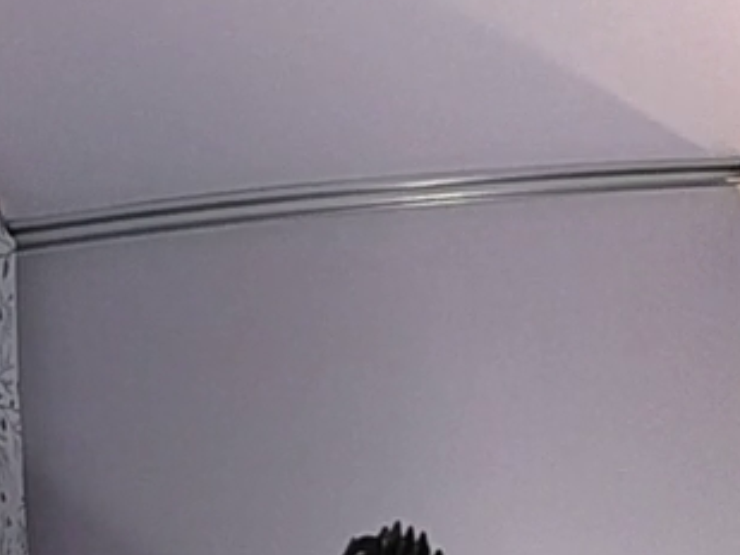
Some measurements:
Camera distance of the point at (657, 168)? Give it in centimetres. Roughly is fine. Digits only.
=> 102
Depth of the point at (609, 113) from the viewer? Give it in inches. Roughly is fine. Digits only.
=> 34
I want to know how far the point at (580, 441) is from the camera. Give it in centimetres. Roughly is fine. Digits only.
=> 91
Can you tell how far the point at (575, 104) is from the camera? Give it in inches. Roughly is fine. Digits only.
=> 33
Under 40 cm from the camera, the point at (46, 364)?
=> no
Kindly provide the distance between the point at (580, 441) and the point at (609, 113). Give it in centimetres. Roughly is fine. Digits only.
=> 37
